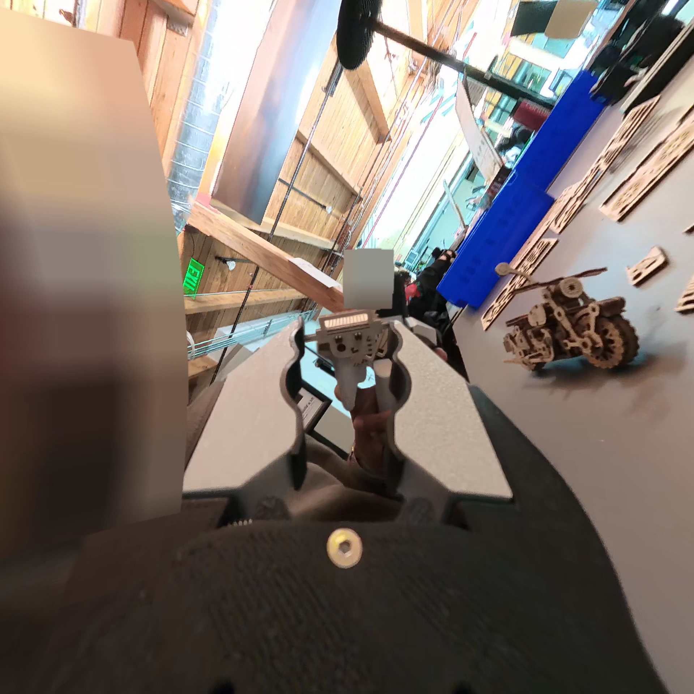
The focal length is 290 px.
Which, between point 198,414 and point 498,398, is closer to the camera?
point 198,414

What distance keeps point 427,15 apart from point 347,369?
24.162 feet

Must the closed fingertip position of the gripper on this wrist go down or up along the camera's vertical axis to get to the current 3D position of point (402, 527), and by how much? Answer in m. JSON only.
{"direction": "down", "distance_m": 0.047}

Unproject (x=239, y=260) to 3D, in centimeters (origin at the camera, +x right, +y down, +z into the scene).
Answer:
(-155.2, -124.0, 418.8)

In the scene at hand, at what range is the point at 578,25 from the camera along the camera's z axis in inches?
75.69

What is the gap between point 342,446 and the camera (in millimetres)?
1230

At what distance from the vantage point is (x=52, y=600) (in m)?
0.18

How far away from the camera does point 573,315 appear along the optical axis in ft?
0.62

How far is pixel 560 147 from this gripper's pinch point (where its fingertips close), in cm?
98.9

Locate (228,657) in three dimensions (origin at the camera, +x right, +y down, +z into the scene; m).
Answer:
(-0.016, 0.041, 0.039)

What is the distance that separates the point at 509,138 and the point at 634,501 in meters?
5.79

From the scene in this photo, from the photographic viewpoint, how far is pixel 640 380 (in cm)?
15.4

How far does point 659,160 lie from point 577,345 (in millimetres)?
252

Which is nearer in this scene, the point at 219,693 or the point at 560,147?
the point at 219,693

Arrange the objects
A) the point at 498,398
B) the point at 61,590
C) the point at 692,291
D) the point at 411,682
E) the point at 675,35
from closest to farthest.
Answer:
the point at 411,682 → the point at 692,291 → the point at 61,590 → the point at 498,398 → the point at 675,35

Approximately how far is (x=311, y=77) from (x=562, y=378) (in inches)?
114.00

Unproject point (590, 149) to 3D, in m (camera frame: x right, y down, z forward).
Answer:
(0.483, -0.393, 0.579)

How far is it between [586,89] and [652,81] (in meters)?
0.47

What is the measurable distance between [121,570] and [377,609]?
44 mm

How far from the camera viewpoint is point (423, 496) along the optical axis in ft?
0.23

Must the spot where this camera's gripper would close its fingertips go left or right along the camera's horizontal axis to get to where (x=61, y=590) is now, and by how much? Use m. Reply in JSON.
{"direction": "left", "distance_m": 0.183}

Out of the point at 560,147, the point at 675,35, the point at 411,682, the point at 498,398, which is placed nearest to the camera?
the point at 411,682

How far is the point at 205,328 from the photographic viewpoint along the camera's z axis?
4.48 meters

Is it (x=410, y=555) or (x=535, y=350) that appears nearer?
(x=410, y=555)

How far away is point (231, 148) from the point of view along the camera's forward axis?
95.46 inches

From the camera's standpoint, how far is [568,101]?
2.448 ft

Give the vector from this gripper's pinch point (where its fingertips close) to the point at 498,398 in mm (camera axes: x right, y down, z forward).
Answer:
(156, 68, 146)
